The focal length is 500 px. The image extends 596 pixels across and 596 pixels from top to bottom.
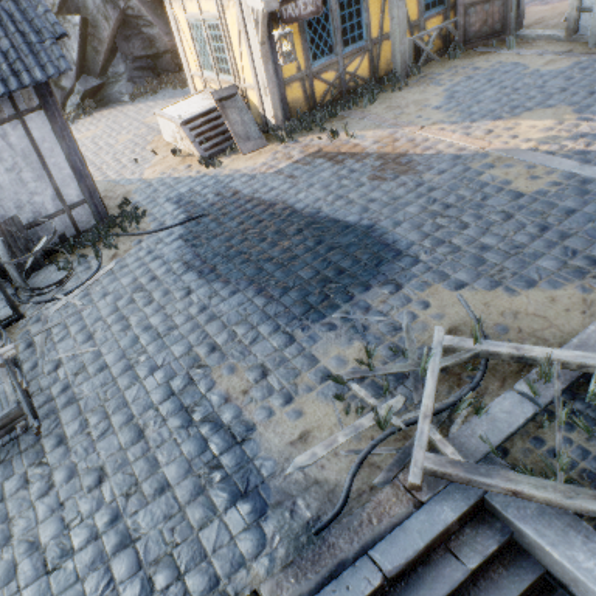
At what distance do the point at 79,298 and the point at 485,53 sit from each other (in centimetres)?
1078

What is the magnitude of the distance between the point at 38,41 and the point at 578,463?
7.97m

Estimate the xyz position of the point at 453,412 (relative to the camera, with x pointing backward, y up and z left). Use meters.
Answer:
(-4.94, -1.01, -1.37)

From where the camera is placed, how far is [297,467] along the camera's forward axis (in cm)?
471

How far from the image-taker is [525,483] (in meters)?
4.20

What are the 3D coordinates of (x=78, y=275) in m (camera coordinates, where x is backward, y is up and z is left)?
(-7.82, 0.38, 3.68)

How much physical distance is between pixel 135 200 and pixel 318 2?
17.1ft

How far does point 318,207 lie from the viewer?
26.7 feet

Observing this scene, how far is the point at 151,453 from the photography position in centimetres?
504

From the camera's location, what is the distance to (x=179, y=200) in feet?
30.2

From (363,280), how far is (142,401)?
312 cm

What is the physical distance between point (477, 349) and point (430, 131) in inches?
220

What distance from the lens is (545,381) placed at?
4.97m

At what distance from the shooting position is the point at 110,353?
6264 mm

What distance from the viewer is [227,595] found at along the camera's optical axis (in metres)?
4.01

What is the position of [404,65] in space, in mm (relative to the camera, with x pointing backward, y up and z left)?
(-11581, 5414, -2389)

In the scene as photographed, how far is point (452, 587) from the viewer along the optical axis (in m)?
4.07

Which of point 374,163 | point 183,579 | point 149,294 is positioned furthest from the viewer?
point 374,163

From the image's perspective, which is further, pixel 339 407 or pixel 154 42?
pixel 154 42

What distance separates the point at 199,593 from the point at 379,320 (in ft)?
10.8

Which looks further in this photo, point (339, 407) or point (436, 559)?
point (339, 407)

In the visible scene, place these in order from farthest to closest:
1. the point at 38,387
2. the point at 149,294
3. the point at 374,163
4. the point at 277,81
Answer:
the point at 277,81 → the point at 374,163 → the point at 149,294 → the point at 38,387
